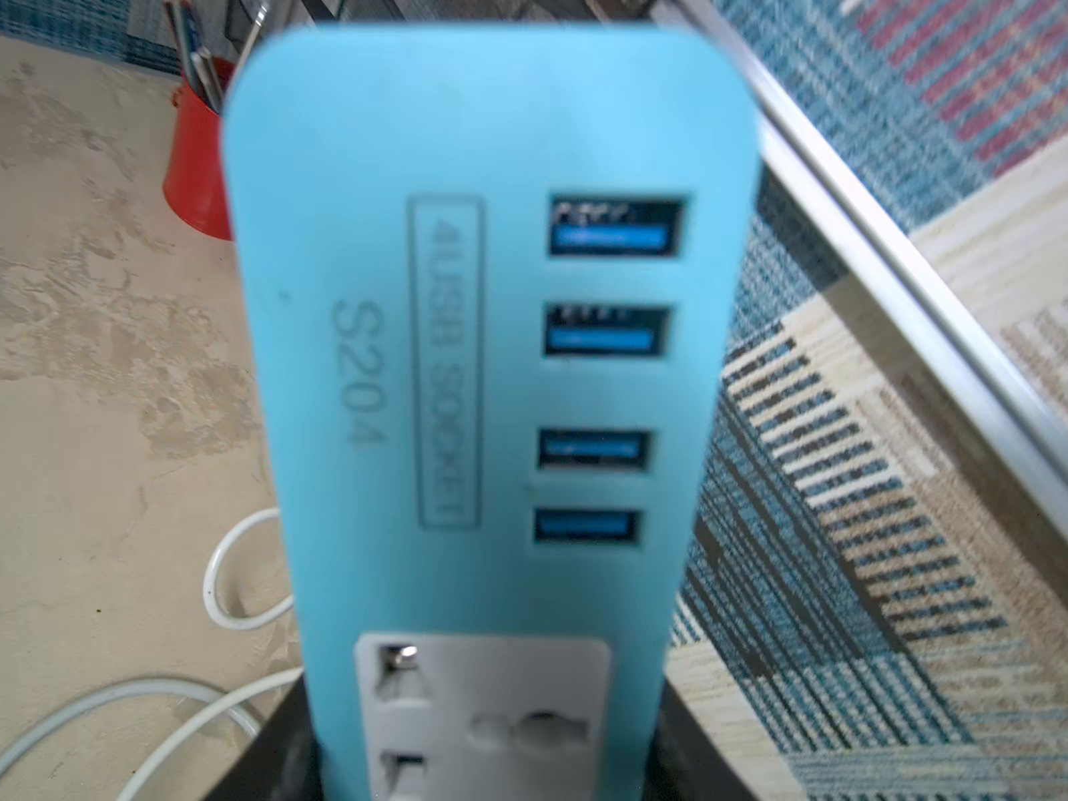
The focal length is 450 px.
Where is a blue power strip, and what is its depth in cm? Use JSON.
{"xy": [492, 190], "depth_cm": 4.5}
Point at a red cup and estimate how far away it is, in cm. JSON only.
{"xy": [194, 176], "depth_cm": 40.6}
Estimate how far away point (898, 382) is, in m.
0.319
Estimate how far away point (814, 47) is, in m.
0.304
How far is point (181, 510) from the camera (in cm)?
31.8
